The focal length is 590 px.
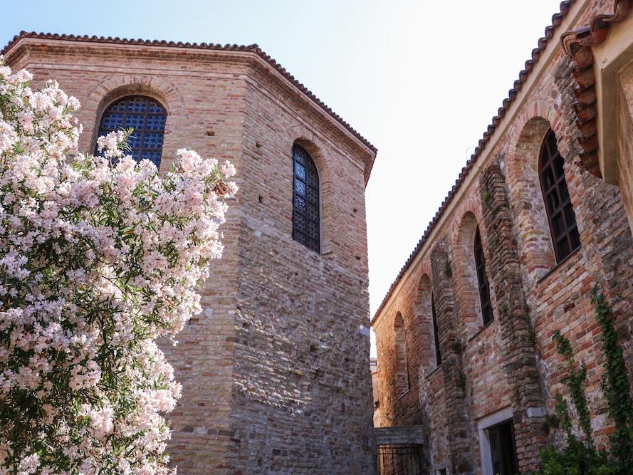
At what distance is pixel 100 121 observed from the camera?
37.0 ft

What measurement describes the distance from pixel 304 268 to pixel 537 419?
16.3 feet

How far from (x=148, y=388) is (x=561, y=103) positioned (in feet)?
20.0

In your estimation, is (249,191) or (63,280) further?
(249,191)

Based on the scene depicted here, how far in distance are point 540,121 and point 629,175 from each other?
4.22 meters

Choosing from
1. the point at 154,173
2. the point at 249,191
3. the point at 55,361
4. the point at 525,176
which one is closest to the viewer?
the point at 55,361

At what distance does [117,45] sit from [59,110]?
6.29 meters

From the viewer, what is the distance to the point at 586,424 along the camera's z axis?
6805 mm

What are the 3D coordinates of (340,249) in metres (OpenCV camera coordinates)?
(0.50, 0.25, 12.35)

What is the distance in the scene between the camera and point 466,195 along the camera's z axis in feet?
36.7

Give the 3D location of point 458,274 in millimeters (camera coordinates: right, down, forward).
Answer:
(2681, 698, 11247)

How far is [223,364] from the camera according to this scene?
29.4 feet

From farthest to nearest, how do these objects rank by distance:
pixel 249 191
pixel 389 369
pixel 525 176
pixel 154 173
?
pixel 389 369 > pixel 249 191 > pixel 525 176 > pixel 154 173

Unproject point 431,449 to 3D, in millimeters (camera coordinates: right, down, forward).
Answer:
(2312, 4284, 12036)

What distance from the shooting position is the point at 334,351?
439 inches

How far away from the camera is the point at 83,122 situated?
35.8ft

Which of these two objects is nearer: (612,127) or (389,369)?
(612,127)

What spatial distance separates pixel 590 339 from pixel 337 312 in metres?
5.45

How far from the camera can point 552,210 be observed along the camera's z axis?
854cm

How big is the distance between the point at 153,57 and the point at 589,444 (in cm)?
989

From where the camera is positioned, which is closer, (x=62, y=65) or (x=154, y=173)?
(x=154, y=173)

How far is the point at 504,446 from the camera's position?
9290 mm

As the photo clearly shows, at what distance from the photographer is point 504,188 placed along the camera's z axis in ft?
30.7
